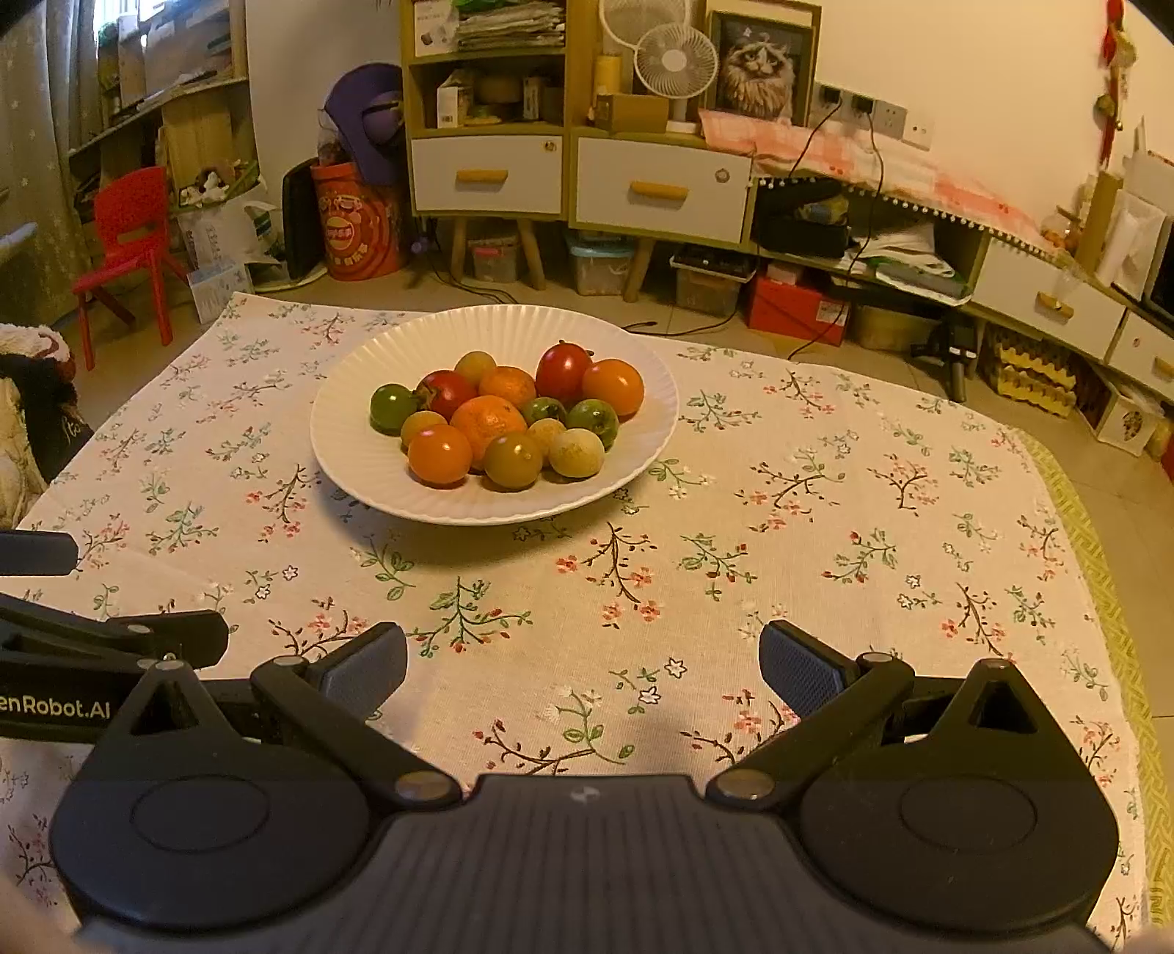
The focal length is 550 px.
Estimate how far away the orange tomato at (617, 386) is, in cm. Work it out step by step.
Physical size ≈ 3.6 cm
Edges: (587, 370), (642, 400)
Size in the image = √((642 − 587)² + (400 − 370)²) = 63 px
Depth = focal length × physical size / size in the image = 550 × 3.6 / 63 = 31.4 cm
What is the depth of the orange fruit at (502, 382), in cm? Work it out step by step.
Physical size ≈ 3.4 cm
Edges: (483, 376), (536, 394)
Size in the image = √((536 − 483)² + (394 − 376)²) = 56 px
Depth = focal length × physical size / size in the image = 550 × 3.4 / 56 = 33.4 cm
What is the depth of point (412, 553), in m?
0.272
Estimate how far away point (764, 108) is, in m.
1.004
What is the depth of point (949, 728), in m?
0.060
